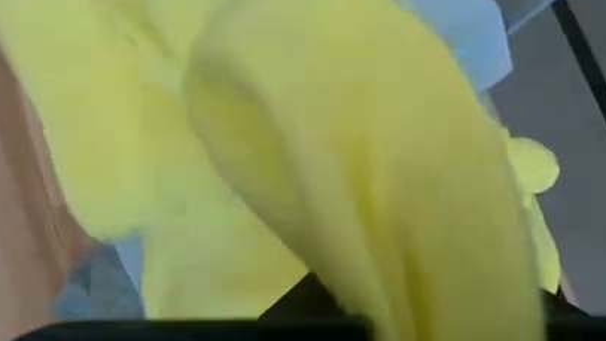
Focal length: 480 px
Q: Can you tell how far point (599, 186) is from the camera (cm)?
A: 143.9 cm
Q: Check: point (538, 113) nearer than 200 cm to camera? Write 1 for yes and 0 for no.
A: 1
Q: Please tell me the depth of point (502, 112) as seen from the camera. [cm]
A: 142.1 cm
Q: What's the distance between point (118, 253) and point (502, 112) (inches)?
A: 50.5 in
